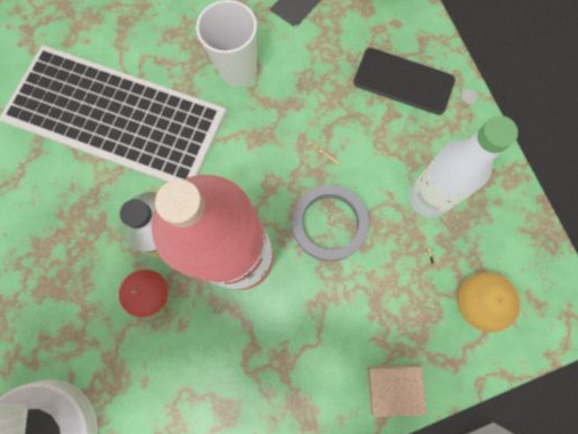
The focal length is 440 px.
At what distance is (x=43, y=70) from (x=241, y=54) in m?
0.315

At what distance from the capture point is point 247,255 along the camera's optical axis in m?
0.385

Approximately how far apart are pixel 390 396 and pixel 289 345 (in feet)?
0.456

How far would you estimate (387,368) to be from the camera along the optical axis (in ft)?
1.774

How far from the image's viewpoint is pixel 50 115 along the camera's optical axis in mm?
639

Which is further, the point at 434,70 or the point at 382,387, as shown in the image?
the point at 434,70

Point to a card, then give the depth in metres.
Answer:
(299, 0), 0.685 metres

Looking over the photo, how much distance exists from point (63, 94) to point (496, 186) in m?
0.637

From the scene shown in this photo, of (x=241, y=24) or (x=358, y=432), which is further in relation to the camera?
(x=241, y=24)

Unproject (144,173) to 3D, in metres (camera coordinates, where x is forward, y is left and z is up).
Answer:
(0.624, 0.203, 0.062)

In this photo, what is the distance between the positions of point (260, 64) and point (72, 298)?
0.423m

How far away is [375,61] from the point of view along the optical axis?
2.132 ft

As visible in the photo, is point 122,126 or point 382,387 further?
point 122,126

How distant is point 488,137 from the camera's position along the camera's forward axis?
0.385m

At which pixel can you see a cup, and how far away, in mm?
[229,34], 621 mm

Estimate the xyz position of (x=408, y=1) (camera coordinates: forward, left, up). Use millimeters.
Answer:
(679, -190, 341)

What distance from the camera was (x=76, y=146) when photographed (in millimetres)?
631

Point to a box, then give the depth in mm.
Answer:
(396, 391), 534 mm

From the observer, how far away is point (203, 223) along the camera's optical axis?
322 mm

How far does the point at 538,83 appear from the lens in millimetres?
1443
